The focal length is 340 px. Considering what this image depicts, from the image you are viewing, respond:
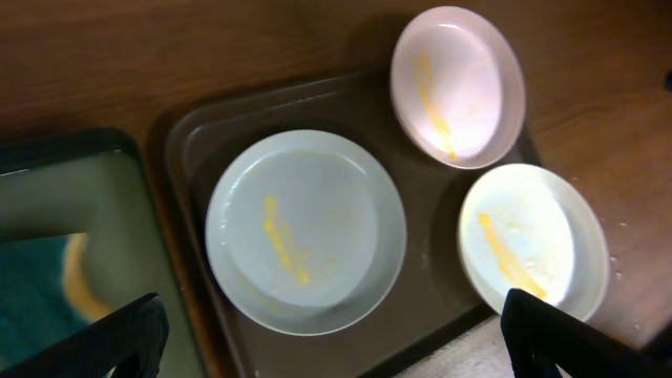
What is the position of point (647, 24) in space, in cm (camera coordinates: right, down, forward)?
(53.5, -28.5, 58.4)

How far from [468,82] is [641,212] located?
1.097ft

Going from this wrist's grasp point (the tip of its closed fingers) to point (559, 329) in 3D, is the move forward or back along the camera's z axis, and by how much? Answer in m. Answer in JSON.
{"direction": "back", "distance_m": 0.023}

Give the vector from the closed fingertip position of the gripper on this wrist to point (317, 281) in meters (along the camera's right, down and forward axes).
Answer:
(-0.018, 0.054, 0.231)

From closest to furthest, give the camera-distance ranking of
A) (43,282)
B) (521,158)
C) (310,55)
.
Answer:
(43,282)
(310,55)
(521,158)

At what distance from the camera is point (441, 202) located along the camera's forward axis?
386mm

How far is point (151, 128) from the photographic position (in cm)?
30.6

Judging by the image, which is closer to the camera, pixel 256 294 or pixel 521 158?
pixel 256 294

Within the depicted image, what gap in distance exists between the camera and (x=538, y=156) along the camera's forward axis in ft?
1.463

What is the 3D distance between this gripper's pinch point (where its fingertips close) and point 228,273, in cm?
22.4

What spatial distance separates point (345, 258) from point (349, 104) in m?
0.165

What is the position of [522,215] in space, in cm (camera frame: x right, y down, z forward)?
(22.8, 3.2, 41.7)

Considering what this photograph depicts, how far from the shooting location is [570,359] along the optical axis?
0.069 meters

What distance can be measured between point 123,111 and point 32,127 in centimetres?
6.8

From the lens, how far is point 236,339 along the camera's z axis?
294mm

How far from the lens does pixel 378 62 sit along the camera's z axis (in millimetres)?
396

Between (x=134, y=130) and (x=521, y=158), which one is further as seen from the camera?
(x=521, y=158)

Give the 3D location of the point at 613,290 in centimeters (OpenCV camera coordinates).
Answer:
(36.6, 13.3, 44.7)

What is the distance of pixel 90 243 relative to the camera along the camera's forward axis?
274 mm

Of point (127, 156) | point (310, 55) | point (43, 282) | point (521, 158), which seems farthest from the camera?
point (521, 158)

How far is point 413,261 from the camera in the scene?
0.362 metres

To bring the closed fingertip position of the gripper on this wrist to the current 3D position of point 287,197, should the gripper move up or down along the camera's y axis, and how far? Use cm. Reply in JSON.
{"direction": "up", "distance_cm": 2.6}

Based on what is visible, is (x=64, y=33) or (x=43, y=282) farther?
(x=64, y=33)

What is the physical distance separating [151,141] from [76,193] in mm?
72

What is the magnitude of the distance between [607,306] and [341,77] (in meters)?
0.446

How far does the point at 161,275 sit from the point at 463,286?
0.997ft

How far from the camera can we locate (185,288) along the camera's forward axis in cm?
29.1
